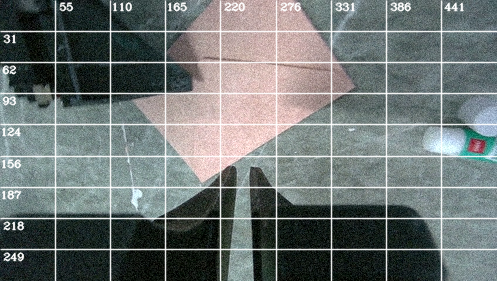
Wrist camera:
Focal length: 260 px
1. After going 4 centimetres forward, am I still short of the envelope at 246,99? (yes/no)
Yes.
